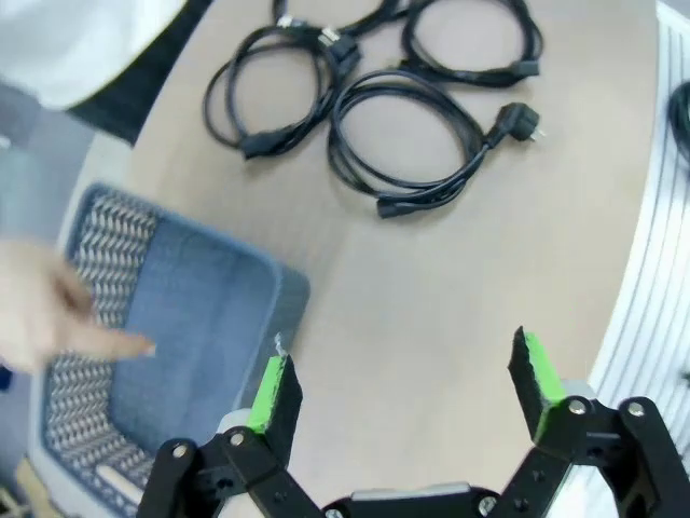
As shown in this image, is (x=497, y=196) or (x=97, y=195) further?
(x=497, y=196)

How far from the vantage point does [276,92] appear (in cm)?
41.7

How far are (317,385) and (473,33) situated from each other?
0.431 metres

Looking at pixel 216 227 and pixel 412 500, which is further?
pixel 216 227

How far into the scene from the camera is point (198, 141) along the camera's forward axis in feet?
1.409

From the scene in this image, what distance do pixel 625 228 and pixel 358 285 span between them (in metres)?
0.297

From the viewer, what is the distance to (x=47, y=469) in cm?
47.6

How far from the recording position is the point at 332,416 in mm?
381

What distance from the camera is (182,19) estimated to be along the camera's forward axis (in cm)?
44.9

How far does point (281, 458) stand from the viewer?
110 millimetres

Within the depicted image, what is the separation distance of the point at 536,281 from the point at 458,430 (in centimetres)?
16.8

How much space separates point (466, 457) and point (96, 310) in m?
0.424

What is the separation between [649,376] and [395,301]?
17.18 inches

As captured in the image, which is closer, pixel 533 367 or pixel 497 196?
pixel 533 367

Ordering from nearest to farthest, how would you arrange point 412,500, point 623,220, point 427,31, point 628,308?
point 412,500
point 623,220
point 427,31
point 628,308

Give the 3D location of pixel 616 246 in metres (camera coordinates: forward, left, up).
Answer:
(0.344, -0.284, 0.020)

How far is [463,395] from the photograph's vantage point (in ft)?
1.184

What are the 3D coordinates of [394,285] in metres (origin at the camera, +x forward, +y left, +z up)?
(0.380, -0.047, -0.020)

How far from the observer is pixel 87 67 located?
15.40 inches

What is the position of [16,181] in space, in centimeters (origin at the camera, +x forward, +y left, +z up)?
(169.8, 197.0, 49.7)

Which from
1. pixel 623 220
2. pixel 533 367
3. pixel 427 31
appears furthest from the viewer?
pixel 427 31

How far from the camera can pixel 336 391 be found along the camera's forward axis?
0.382 metres

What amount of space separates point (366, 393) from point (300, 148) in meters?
0.265
